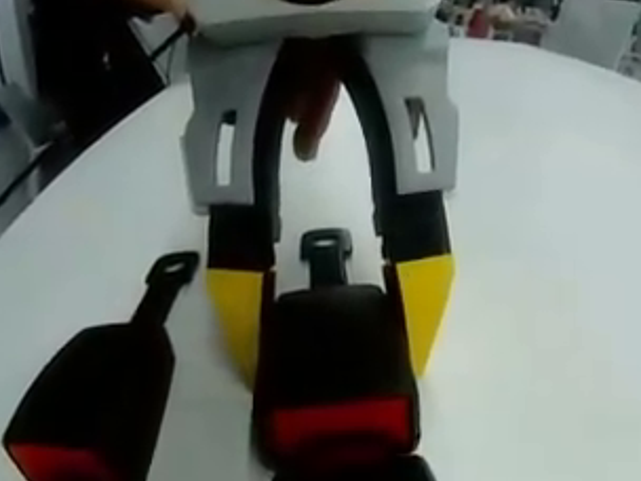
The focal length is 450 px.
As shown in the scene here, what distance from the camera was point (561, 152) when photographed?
0.39 m

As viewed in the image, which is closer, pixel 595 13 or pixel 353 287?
pixel 353 287

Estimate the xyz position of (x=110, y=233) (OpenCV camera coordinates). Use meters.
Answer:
(-0.154, -0.012, 0.304)

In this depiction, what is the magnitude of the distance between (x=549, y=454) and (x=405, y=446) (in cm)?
5.2

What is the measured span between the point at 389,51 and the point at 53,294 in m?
0.23

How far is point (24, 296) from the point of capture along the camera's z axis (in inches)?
9.71

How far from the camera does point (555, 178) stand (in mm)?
329

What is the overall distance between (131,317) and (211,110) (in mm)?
112

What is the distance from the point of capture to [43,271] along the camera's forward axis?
10.66 inches

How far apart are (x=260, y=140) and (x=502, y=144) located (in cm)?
31.6

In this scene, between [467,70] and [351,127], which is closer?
[351,127]

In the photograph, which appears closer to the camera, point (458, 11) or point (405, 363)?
point (405, 363)

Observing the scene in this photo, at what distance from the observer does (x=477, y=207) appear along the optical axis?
0.925 ft

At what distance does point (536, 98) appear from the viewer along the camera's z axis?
0.61 meters

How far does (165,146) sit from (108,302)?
309 mm

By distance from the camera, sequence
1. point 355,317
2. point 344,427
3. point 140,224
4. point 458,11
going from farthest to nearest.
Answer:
point 458,11 > point 140,224 > point 355,317 > point 344,427

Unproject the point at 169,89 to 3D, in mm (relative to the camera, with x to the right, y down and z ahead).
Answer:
(-339, -355, 937)

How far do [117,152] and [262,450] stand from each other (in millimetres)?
475

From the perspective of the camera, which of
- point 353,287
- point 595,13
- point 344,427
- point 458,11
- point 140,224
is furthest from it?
point 458,11

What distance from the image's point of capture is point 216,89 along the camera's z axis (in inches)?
5.85

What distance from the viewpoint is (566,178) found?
0.33 m

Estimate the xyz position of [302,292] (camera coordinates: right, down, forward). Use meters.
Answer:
(-0.007, 0.020, 0.176)

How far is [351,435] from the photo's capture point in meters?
0.12
